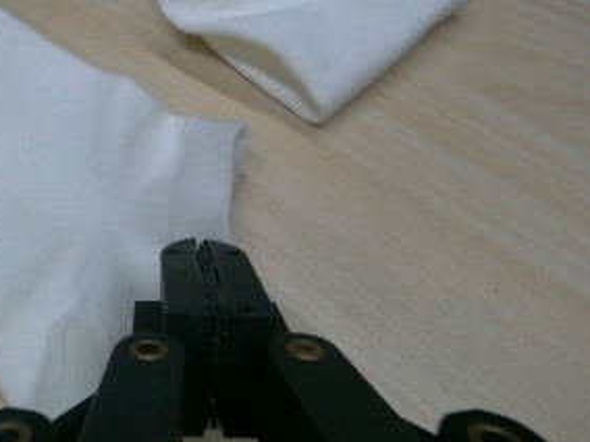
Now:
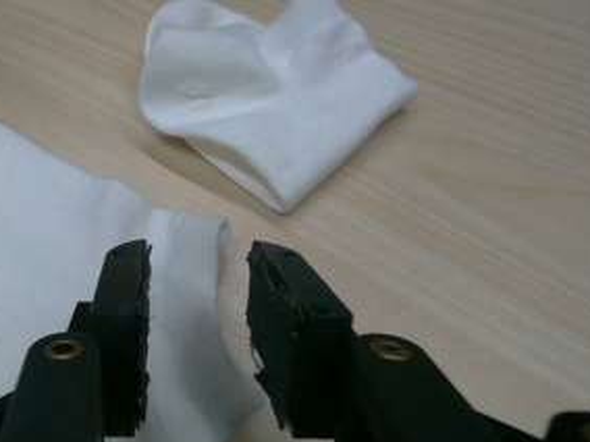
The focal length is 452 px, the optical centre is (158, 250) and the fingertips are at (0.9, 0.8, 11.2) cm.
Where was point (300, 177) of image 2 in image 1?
[340, 81]
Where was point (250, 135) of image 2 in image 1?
[285, 32]
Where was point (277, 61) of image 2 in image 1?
out of view
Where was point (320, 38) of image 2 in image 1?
out of view
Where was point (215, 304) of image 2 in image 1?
[229, 215]
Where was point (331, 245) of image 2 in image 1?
[370, 161]
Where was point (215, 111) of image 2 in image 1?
[244, 7]
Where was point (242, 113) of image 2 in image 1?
[275, 9]
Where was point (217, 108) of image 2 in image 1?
[246, 5]
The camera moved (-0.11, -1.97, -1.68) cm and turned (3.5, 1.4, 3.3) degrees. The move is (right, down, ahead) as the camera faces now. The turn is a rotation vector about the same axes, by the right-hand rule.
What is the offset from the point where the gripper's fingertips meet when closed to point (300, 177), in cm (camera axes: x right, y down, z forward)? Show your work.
In image 1: (340, 81)
Lens distortion: small
With the camera's turn undone = (340, 81) rotated by (-3.5, -1.4, -3.3) degrees = (315, 104)
Shift in y = 104 - 177 = -73 px
Pixels from centre = 104 - 250 = -146 px
Depth = (focal length × move down - pixels from centre × move ahead) / shift = (452 × (-1.97) - (-146) × (-1.68)) / (-73) = (-890.44 - 245.28) / (-73) = -1135.72 / (-73) = 15.6 cm
Right of the camera = (x - centre x) × depth / focal length = (300 - 158) × 15.6 / 452 = 4.9 cm
Down from the camera = (y - centre y) × depth / focal length = (177 - 250) × 15.6 / 452 = -2.5 cm
From the fingertips = (right, down, depth) - fingertips = (4.9, -2.5, 15.6) - (0.9, 0.8, 11.2) = (4.0, -3.3, 4.4) cm
Between the fingers? no
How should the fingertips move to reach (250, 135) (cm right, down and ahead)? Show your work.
In image 1: (285, 32)
Lens distortion: small
With the camera's turn undone = (285, 32) rotated by (-3.5, -1.4, -3.3) degrees = (258, 60)
Shift in y = 60 - 135 = -75 px
Pixels from centre = 60 - 250 = -190 px
Depth = (focal length × move down - pixels from centre × move ahead) / shift = (452 × (-1.97) - (-190) × (-1.68)) / (-75) = (-890.44 - 319.2) / (-75) = -1209.64 / (-75) = 16.1 cm
Right of the camera = (x - centre x) × depth / focal length = (250 - 158) × 16.1 / 452 = 3.3 cm
Down from the camera = (y - centre y) × depth / focal length = (135 - 250) × 16.1 / 452 = -4.1 cm
From the fingertips = (right, down, depth) - fingertips = (3.3, -4.1, 16.1) - (0.9, 0.8, 11.2) = (2.4, -4.9, 4.9) cm
Between the fingers? no
